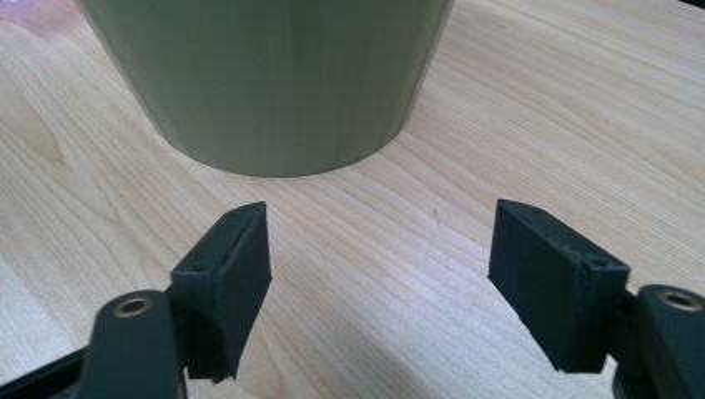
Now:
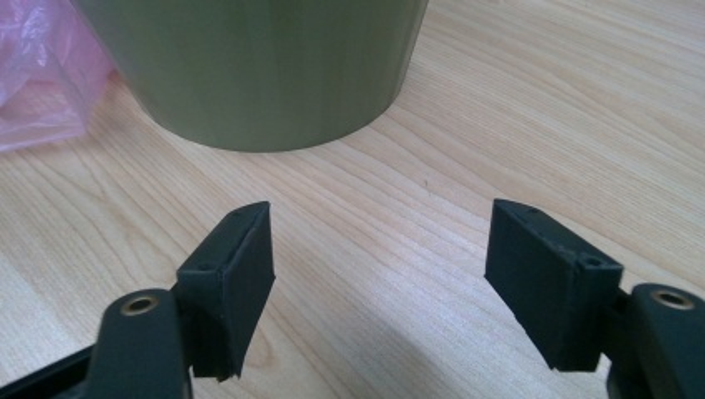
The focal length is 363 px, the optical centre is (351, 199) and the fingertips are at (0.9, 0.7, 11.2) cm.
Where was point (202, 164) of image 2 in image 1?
[214, 188]
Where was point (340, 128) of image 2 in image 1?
[351, 153]
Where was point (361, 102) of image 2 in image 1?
[374, 123]
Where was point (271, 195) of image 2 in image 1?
[283, 221]
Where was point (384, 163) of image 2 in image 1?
[394, 191]
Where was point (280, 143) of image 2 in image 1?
[291, 167]
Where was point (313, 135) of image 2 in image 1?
[325, 158]
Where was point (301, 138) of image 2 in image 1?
[313, 162]
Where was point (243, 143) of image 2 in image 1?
[255, 165]
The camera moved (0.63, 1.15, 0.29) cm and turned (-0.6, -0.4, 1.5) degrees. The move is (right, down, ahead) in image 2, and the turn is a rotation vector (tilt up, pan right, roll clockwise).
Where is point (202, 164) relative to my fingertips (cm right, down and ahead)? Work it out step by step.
In image 1: (214, 188)
Lens distortion: small
Corrected for the turn = (214, 188) rotated by (0.6, 0.4, -1.5) degrees = (217, 188)
Parallax in y = 188 − 164 = 24 px
Pixels from centre = 188 − 199 = -11 px
Depth = (focal length × move down − pixels from centre × move ahead) / parallax = (363 × 1.15 − (-11) × 0.29) / 24 = (417.45 − (-3.19)) / 24 = 420.64 / 24 = 17.5 cm
Right of the camera = (x − centre x) × depth / focal length = (202 − 351) × 17.5 / 363 = -7.2 cm
Down from the camera = (y − centre y) × depth / focal length = (164 − 199) × 17.5 / 363 = -1.7 cm
From the fingertips = (right, down, depth) − fingertips = (-7.2, -1.7, 17.5) − (0.9, 0.7, 11.2) = (-8.1, -2.4, 6.3) cm
Would closing now pinch that exact spot? no
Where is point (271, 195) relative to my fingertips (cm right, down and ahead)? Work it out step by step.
In image 1: (283, 221)
Lens distortion: small
Corrected for the turn = (283, 221) rotated by (0.6, 0.4, -1.5) degrees = (286, 219)
Parallax in y = 219 − 195 = 24 px
Pixels from centre = 219 − 199 = 20 px
Depth = (focal length × move down − pixels from centre × move ahead) / parallax = (363 × 1.15 − 20 × 0.29) / 24 = (417.45 − 5.8) / 24 = 411.65 / 24 = 17.2 cm
Right of the camera = (x − centre x) × depth / focal length = (271 − 351) × 17.2 / 363 = -3.8 cm
Down from the camera = (y − centre y) × depth / focal length = (195 − 199) × 17.2 / 363 = -0.2 cm
From the fingertips = (right, down, depth) − fingertips = (-3.8, -0.2, 17.2) − (0.9, 0.7, 11.2) = (-4.7, -0.9, 6.0) cm
Would closing now pinch that exact spot? no
